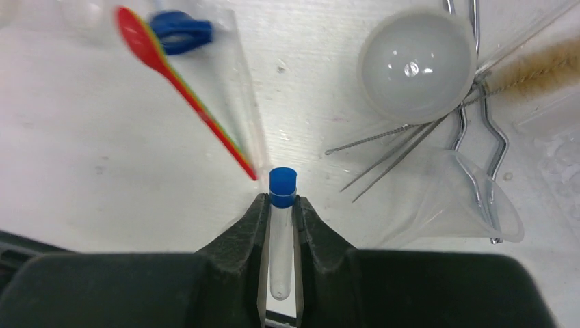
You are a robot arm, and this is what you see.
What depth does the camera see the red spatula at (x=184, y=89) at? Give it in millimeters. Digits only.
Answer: 194
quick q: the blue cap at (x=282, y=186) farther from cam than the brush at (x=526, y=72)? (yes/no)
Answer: No
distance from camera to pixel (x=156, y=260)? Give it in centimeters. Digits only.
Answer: 3.3
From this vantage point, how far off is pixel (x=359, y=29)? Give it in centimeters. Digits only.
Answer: 19.2
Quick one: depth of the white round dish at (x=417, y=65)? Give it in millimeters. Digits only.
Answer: 177
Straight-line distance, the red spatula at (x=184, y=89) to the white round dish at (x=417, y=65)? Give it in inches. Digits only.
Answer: 5.8
